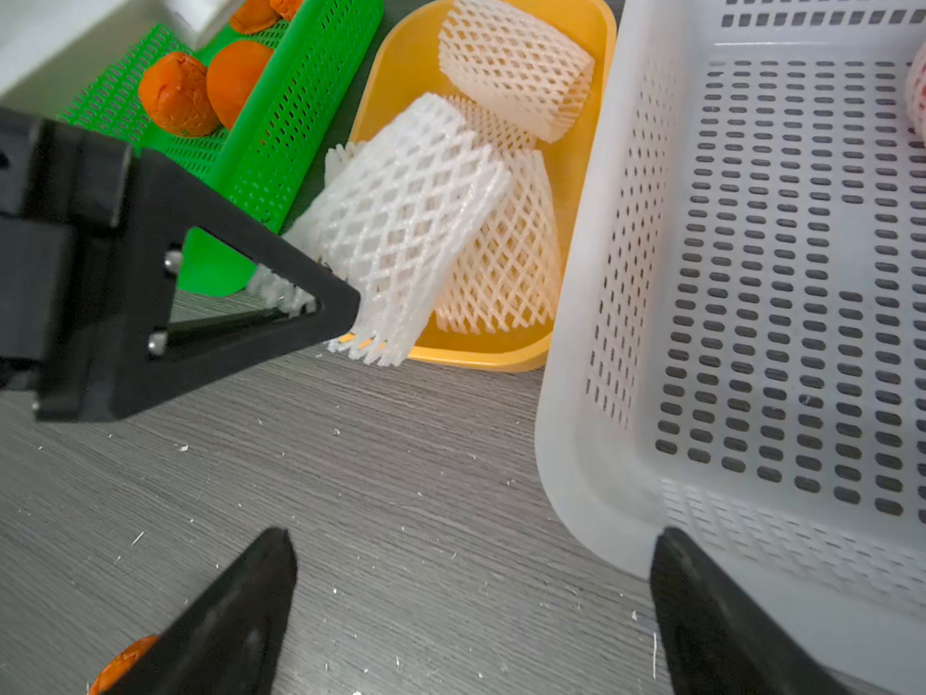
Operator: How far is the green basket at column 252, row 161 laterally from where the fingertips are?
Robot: 6.1 in to the left
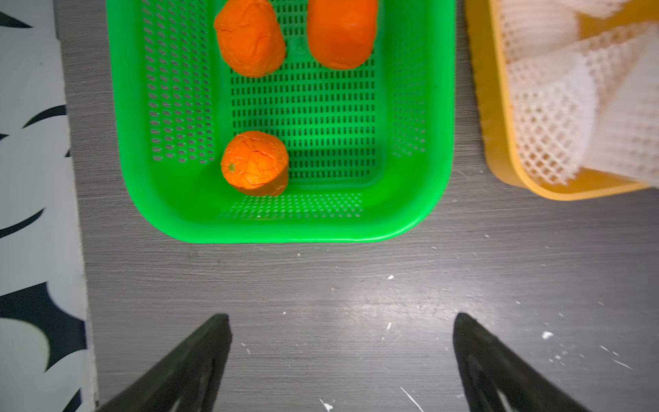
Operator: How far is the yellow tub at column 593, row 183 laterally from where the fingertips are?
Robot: 8.8 in to the right
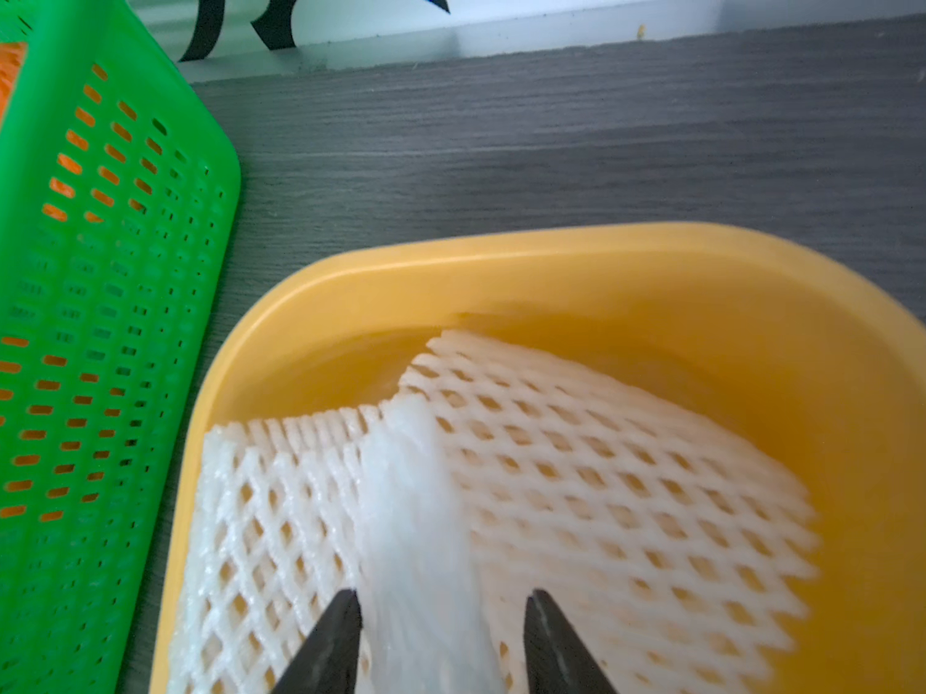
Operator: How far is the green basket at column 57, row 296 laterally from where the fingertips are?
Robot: 4.6 in to the left
